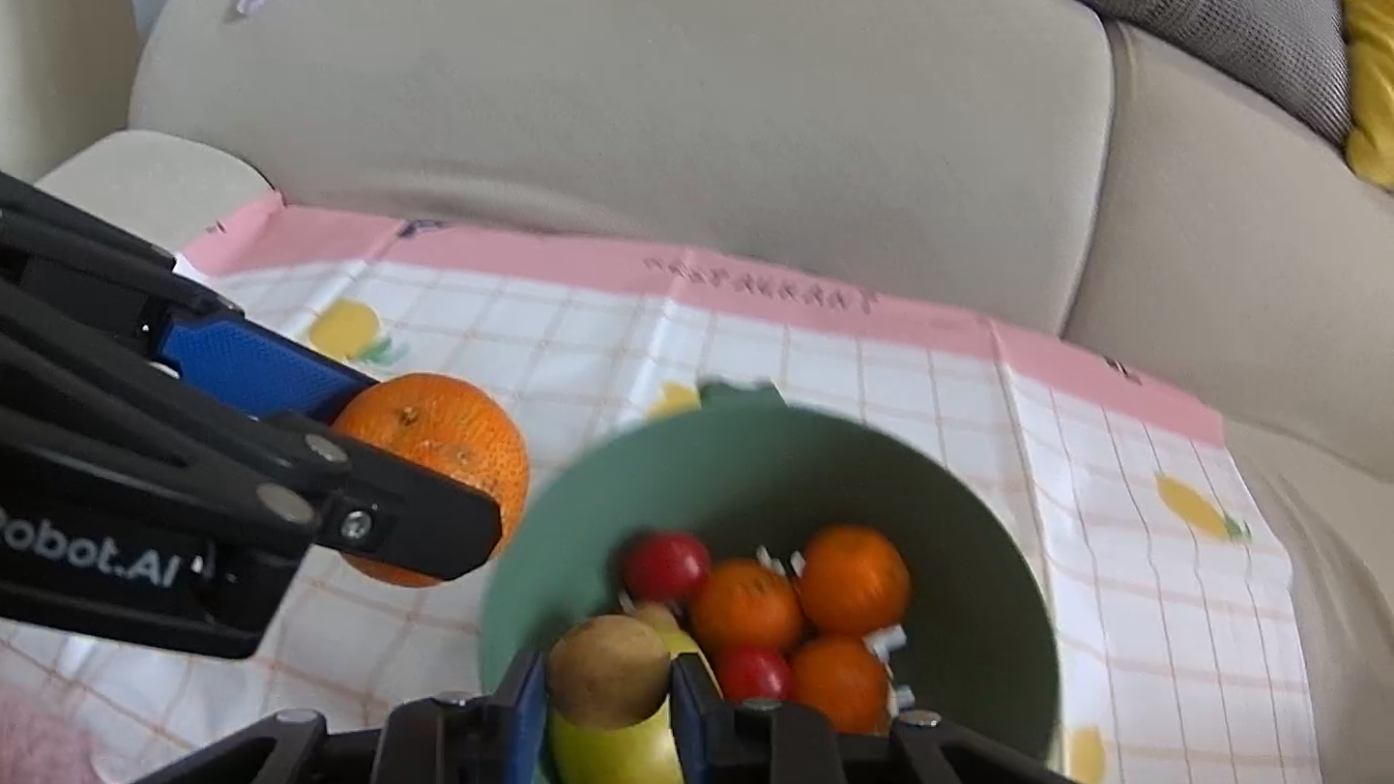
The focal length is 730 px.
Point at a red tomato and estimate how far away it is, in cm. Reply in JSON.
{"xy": [666, 565], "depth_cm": 28.9}
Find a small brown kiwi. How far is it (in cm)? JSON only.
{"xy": [607, 674], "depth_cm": 14.2}
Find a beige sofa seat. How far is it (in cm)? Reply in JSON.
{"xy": [891, 115], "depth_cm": 46.8}
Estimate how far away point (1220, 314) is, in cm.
44.9
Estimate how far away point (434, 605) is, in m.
0.312
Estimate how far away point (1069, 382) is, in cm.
44.1
